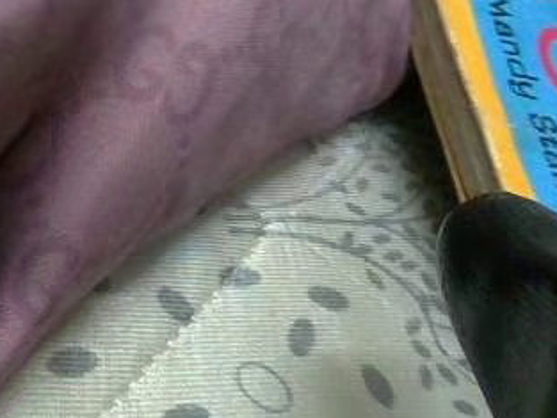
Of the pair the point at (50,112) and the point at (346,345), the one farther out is the point at (346,345).
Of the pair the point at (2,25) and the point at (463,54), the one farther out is the point at (463,54).
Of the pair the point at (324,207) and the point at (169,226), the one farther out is the point at (324,207).
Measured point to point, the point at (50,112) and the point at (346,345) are 3 inches apart.
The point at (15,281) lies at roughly 4 inches from the camera.
